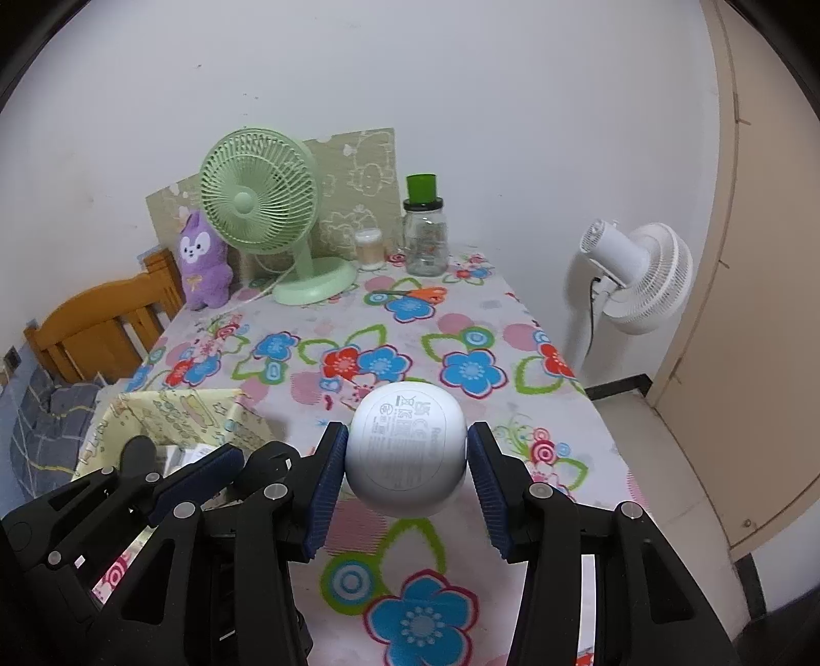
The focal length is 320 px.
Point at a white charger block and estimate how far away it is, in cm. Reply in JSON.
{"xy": [405, 459], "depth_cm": 10.4}
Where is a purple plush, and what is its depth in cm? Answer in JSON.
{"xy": [206, 273], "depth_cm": 54.2}
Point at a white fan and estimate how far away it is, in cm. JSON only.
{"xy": [644, 285], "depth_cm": 53.2}
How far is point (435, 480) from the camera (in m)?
0.099
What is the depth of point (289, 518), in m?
0.071
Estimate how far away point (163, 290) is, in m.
0.596
